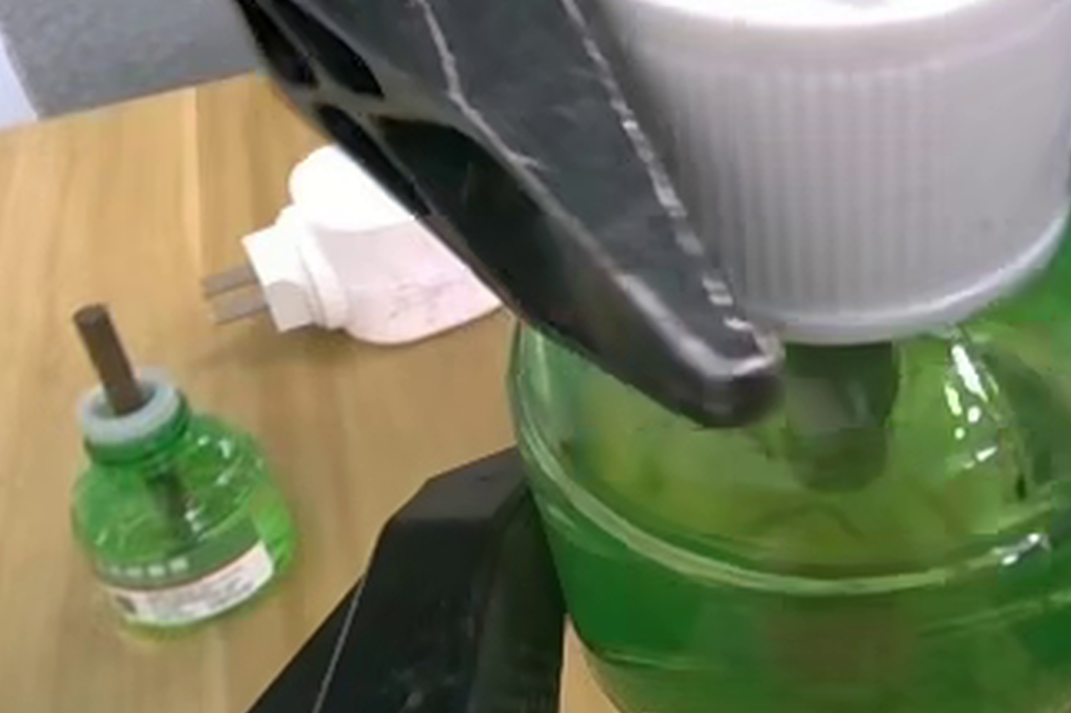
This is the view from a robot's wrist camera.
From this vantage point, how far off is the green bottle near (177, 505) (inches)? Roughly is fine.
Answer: 11 in
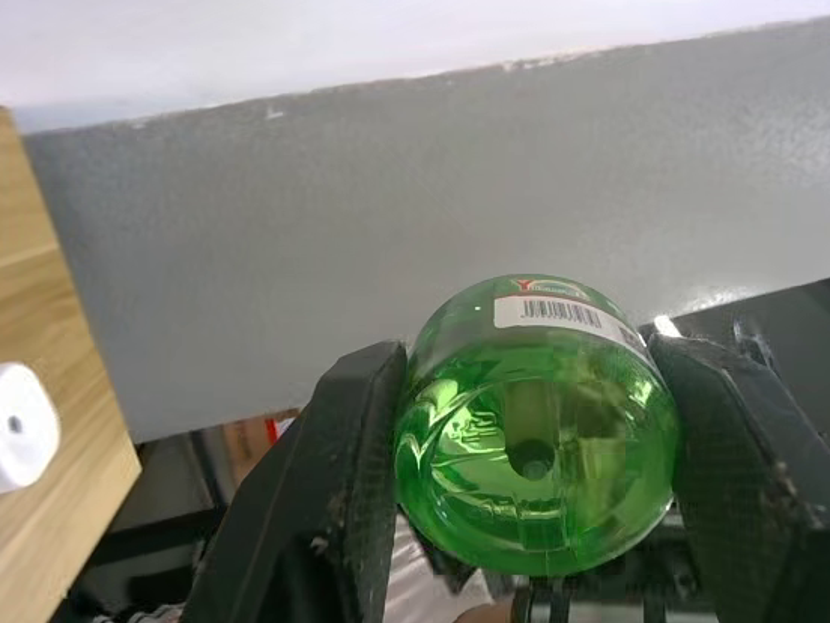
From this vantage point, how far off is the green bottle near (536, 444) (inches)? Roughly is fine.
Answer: 3 in
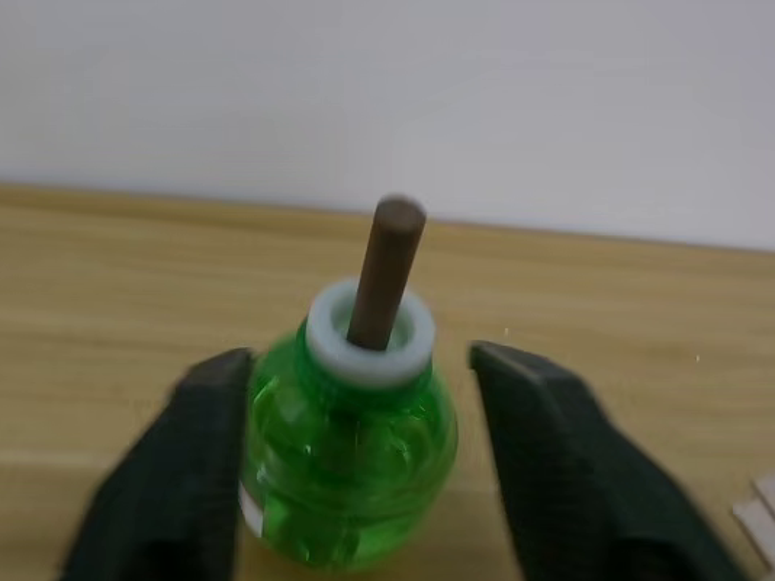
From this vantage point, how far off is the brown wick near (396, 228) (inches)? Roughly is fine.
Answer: 3 in
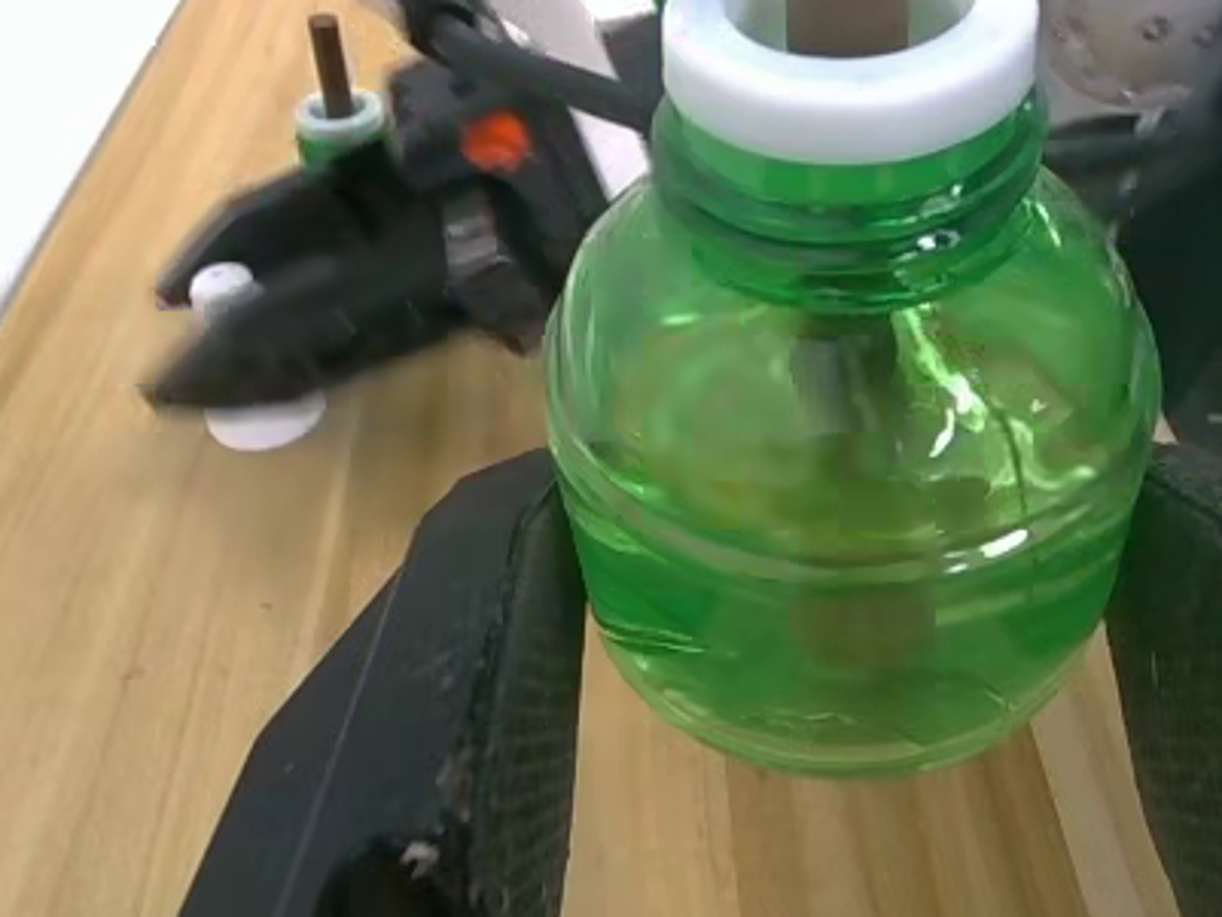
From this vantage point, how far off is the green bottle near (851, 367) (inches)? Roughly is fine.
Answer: 3 in
